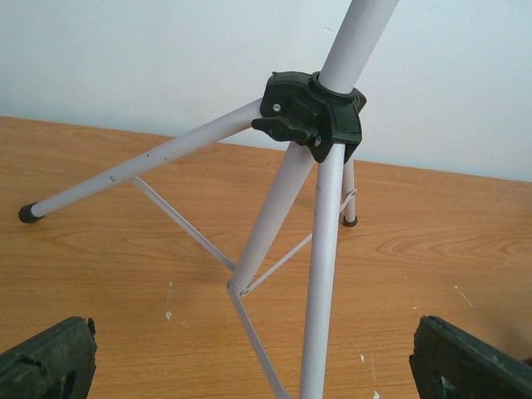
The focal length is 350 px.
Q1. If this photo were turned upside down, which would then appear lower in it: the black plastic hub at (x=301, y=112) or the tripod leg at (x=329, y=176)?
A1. the black plastic hub

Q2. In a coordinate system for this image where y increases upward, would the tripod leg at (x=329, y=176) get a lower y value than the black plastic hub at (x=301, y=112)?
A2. yes

